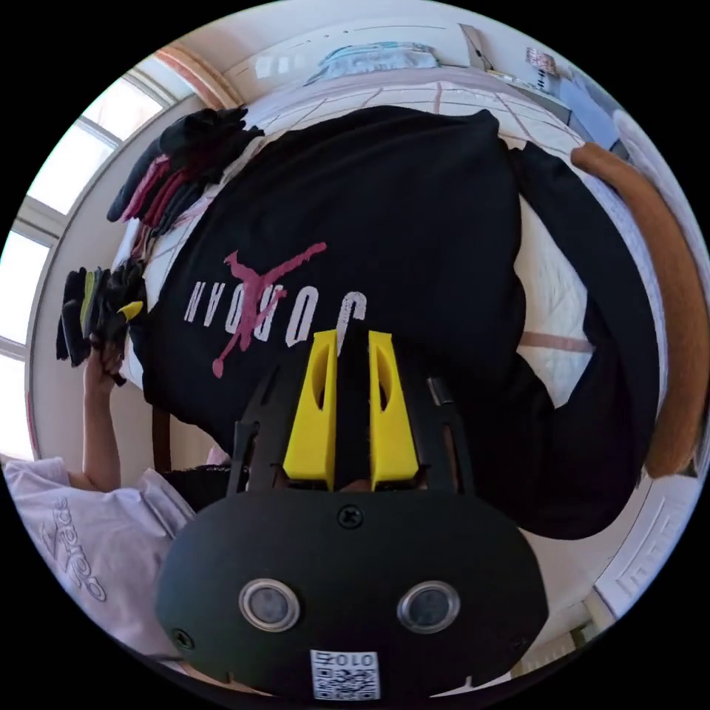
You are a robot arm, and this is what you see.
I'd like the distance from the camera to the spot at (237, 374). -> 8.3 in
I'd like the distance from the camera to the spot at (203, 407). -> 9.6 in
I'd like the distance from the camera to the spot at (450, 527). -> 1.6 in
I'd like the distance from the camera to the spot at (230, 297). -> 8.8 in
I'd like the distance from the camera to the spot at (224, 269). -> 9.3 in
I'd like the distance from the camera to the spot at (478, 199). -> 5.8 in
